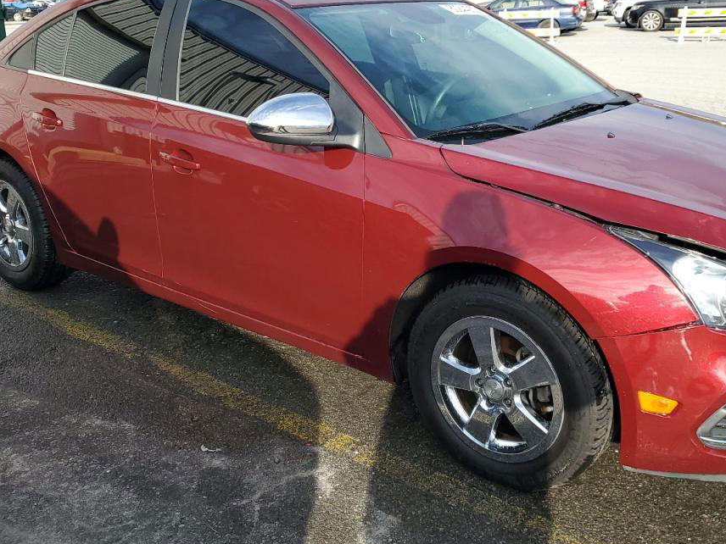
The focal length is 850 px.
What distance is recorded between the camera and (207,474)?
10.6 ft

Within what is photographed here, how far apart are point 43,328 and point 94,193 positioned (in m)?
0.92

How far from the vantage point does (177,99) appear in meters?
3.77

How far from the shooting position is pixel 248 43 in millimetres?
3618

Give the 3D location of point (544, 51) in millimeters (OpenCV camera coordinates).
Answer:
(927, -1132, 4285)

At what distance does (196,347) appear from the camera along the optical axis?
4.39 metres

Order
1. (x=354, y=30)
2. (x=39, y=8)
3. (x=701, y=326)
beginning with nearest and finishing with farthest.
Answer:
(x=701, y=326) < (x=354, y=30) < (x=39, y=8)

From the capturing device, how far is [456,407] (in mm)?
3115

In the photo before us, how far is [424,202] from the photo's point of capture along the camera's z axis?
9.75ft

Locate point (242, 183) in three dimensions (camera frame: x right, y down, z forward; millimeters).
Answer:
(-488, -363, 3497)

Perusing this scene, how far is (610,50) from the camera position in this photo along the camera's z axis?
22.1m

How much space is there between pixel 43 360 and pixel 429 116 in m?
2.34

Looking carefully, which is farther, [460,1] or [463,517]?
[460,1]

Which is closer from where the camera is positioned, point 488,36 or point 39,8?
point 488,36

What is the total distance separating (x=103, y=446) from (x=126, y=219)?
1141 millimetres

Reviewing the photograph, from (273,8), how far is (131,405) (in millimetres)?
1827

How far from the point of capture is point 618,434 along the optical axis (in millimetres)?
2797

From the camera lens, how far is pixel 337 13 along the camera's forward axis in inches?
144

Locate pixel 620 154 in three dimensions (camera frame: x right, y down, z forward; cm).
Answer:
(95, -43, 308)

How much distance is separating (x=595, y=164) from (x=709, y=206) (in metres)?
0.44

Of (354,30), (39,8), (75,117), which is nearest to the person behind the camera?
(354,30)

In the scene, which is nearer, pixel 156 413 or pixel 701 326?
pixel 701 326

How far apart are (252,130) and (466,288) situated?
3.42 feet
